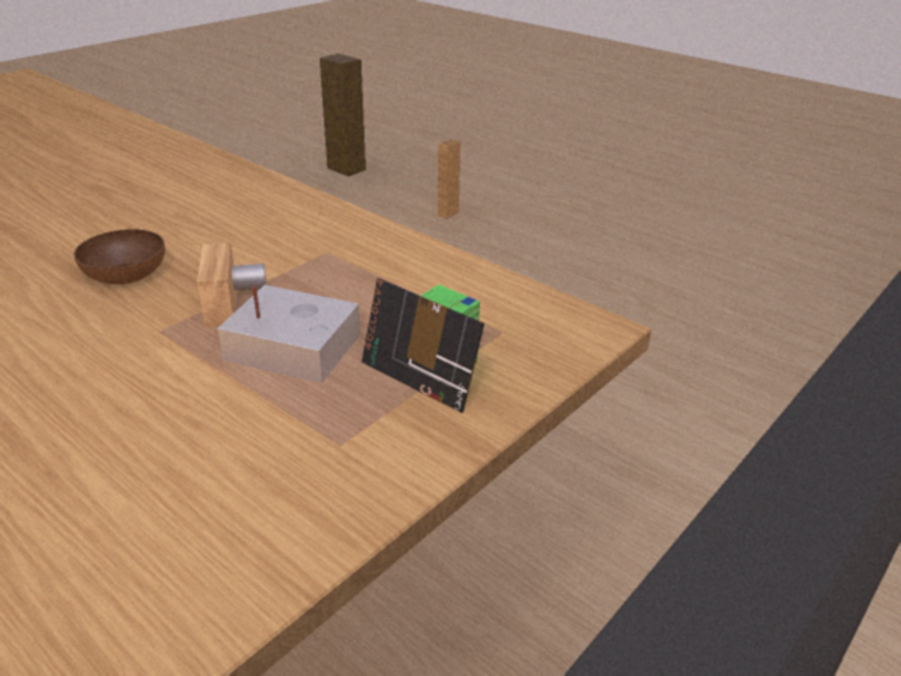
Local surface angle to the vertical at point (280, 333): 89 deg
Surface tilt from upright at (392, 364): 18 deg
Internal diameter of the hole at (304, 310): 1 in
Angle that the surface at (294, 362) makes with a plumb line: 0 deg
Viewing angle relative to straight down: 56 deg
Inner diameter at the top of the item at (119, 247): 4 in
